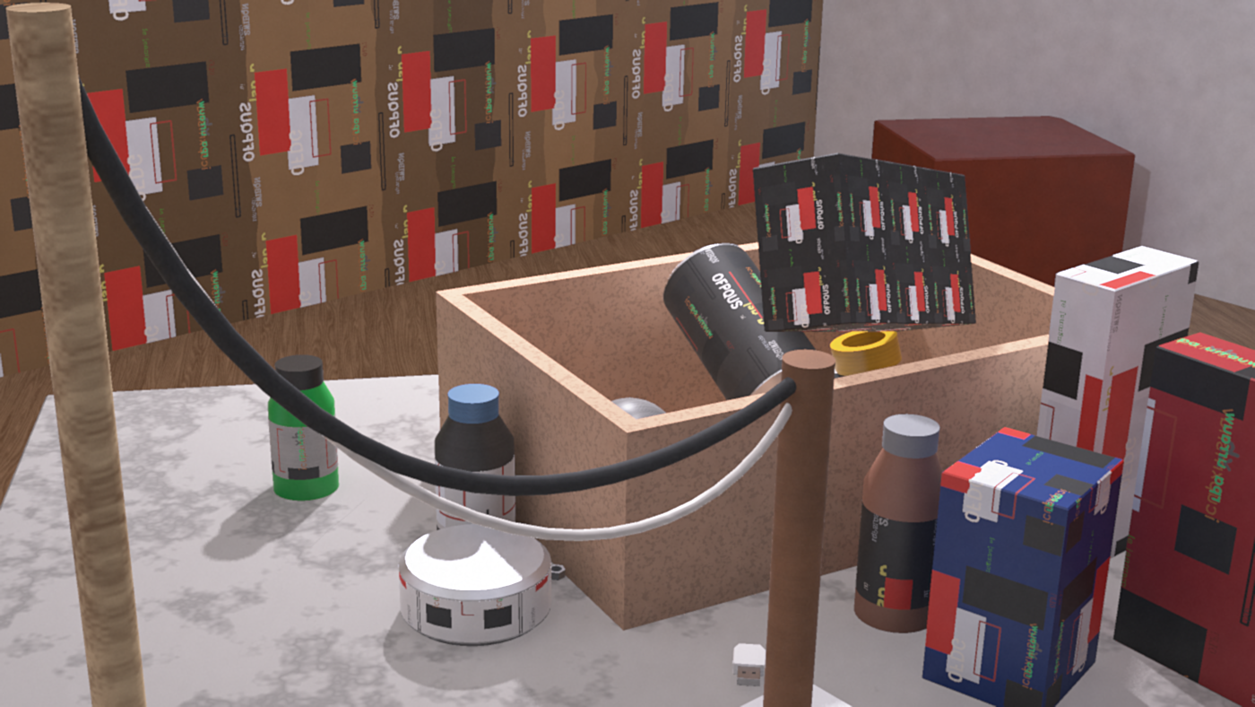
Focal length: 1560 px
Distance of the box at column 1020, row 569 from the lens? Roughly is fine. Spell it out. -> Seven hundred sixty-nine millimetres
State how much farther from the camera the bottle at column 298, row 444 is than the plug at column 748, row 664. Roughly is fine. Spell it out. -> One hundred seventy-two millimetres
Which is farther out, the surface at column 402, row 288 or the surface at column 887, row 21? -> The surface at column 887, row 21
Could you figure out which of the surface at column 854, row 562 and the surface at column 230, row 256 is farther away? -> The surface at column 230, row 256
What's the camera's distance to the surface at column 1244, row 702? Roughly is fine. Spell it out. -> Eight hundred two millimetres
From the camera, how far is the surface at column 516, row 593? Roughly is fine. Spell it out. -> Eight hundred forty millimetres
